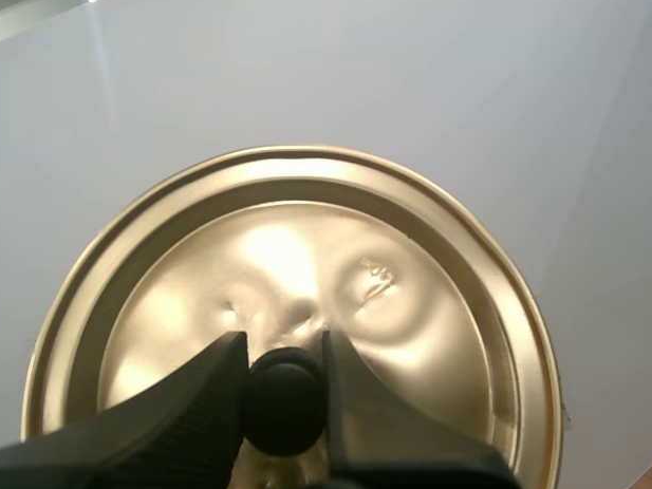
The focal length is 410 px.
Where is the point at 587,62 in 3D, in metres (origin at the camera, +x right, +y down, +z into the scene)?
(0.332, -0.232, 0.516)

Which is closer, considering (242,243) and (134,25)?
(242,243)

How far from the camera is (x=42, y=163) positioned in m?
0.45

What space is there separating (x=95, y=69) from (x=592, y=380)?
2.323ft

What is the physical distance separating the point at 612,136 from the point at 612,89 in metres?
0.07

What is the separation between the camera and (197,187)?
146 millimetres

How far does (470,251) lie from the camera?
0.14 metres

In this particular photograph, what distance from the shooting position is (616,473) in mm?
550

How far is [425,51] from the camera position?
0.50 meters

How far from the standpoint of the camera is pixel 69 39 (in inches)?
18.48

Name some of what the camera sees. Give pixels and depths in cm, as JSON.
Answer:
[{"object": "knob", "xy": [285, 399], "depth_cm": 11.5}]

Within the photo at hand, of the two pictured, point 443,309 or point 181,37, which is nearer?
point 443,309

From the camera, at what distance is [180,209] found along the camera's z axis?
145mm

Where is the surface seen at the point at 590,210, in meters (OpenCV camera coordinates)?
(0.317, -0.041, 0.485)

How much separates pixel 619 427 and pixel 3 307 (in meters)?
0.76

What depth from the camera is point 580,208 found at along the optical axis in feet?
1.59

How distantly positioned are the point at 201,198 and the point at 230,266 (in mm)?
27
